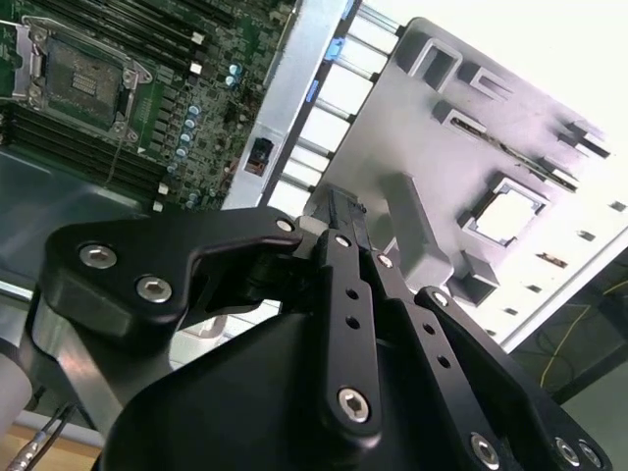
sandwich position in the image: not visible
the point at [536, 36] ↔ the cpu at [505, 216] distance: 15.5 cm
